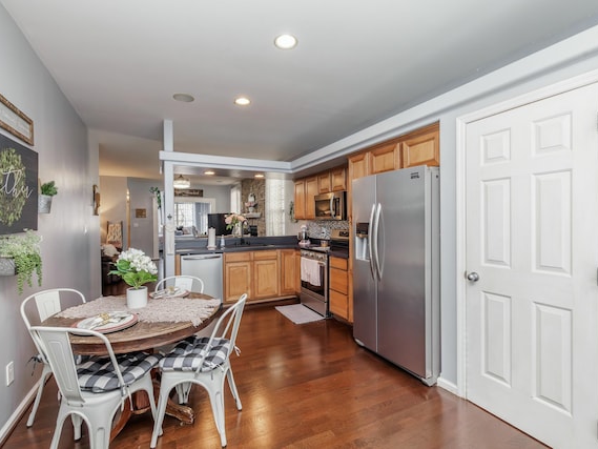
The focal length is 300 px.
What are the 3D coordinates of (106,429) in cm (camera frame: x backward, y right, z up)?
(-157, -102, -108)

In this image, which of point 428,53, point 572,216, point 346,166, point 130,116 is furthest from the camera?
point 346,166

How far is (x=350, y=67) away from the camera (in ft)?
8.10

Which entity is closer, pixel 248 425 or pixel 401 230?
pixel 248 425

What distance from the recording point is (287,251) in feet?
16.5

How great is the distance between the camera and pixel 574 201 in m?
1.73

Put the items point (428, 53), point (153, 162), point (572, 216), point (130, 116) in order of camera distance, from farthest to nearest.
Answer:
point (153, 162)
point (130, 116)
point (428, 53)
point (572, 216)

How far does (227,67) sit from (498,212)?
7.56 ft

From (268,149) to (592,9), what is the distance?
4143mm

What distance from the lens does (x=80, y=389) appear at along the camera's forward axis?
1544 millimetres

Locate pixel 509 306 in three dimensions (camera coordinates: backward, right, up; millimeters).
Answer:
(-2057, 1406, -549)

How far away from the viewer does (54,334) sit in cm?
141

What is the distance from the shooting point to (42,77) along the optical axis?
2.41m

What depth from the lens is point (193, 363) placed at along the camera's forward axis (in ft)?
5.94

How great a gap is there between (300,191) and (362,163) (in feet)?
6.67

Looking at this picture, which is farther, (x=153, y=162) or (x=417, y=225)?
(x=153, y=162)

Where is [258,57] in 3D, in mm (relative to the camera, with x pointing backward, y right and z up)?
(-2284, -313, 1267)

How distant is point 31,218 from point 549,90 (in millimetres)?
3455

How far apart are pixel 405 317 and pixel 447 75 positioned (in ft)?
6.93

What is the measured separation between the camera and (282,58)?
2300 millimetres

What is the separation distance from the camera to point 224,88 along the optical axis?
2813 millimetres

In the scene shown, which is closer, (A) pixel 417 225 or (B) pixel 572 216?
(B) pixel 572 216

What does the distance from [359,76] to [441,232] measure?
1499 millimetres
